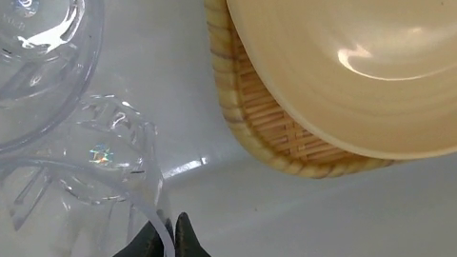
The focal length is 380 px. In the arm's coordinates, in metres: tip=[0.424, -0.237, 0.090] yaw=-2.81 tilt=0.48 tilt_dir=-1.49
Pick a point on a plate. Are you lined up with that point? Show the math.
Plate: at (366, 37)
Where the gripper would land: (158, 155)
Gap right in the picture ≈ 0.092 m
Gap up in the picture ≈ 0.066 m
Picture right, in the arm's axes = (cos(yaw), sin(yaw)) = (cos(-2.81), sin(-2.81)) = (-0.946, -0.326)
Picture up, in the arm's axes = (-sin(yaw), cos(yaw)) = (0.326, -0.946)
Move = gap right * picture right + gap up * picture up = 0.092 * (-0.946, -0.326) + 0.066 * (0.326, -0.946) = (-0.066, -0.092) m
Goal = tip + move = (0.424, -0.237) + (-0.066, -0.092) = (0.358, -0.329) m
Length of the move = sqrt((-0.066)^2 + (-0.092)^2) = 0.113 m
Lined up (within 0.02 m)? 0.113 >= 0.02, so no
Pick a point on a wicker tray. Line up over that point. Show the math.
Wicker tray: at (262, 126)
Where the gripper would land: (158, 155)
Gap right in the picture ≈ 0.050 m
Gap up in the picture ≈ 0.023 m
Picture right, in the arm's axes = (cos(yaw), sin(yaw)) = (cos(-2.81), sin(-2.81)) = (-0.946, -0.326)
Picture up, in the arm's axes = (-sin(yaw), cos(yaw)) = (0.326, -0.946)
Move = gap right * picture right + gap up * picture up = 0.050 * (-0.946, -0.326) + 0.023 * (0.326, -0.946) = (-0.040, -0.038) m
Goal = tip + move = (0.424, -0.237) + (-0.040, -0.038) = (0.384, -0.275) m
Length of the move = sqrt((-0.040)^2 + (-0.038)^2) = 0.055 m
Already lined up (within 0.02 m)? 0.055 >= 0.02, so no
